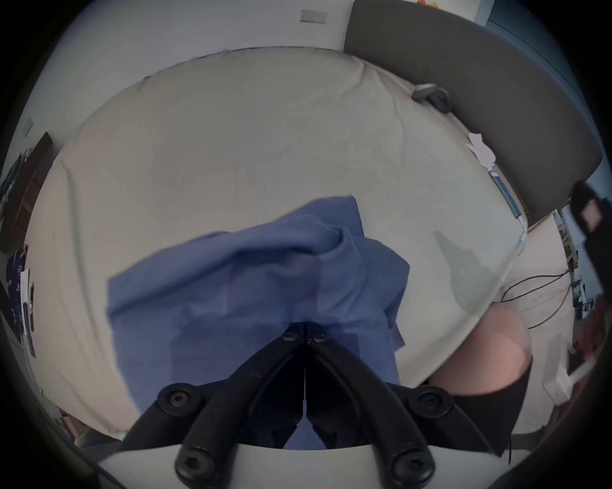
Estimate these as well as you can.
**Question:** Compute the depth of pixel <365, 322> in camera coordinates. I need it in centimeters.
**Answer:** 10.8 cm

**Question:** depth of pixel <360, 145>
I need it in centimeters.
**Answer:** 24.4 cm

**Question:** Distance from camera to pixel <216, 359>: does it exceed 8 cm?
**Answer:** Yes

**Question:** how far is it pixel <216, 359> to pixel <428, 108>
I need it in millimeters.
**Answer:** 818 mm

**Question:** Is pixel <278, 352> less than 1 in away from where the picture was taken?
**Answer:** No

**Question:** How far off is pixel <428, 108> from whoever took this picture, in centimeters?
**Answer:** 41.5 cm

